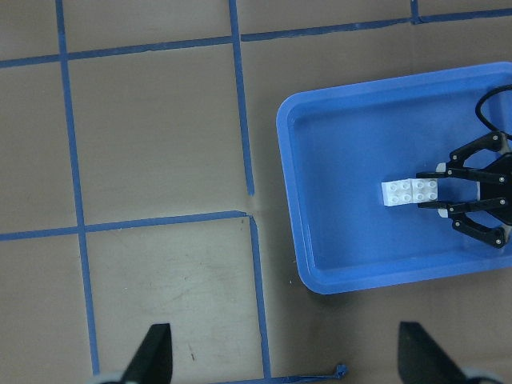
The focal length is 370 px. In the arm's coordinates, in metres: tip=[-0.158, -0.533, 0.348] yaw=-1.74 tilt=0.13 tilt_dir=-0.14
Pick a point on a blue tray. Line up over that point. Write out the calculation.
Blue tray: pixel (350, 138)
Where the gripper would land: (270, 239)
Error right in the picture ≈ 0.112 m
Error up in the picture ≈ 0.138 m
Picture right, in the arm's axes = (cos(yaw), sin(yaw)) = (cos(-1.74), sin(-1.74)) = (-0.168, -0.986)
Picture up, in the arm's axes = (-sin(yaw), cos(yaw)) = (0.986, -0.168)
Move = error right × picture right + error up × picture up = 0.112 × (-0.168, -0.986) + 0.138 × (0.986, -0.168) = (0.117, -0.134) m
Target = tip + move = (-0.158, -0.533) + (0.117, -0.134) = (-0.041, -0.667) m
Distance to move = √(0.117² + (-0.134)²) = 0.178 m
Lined up before the move (within 0.02 m)? 0.178 ≥ 0.02, so no
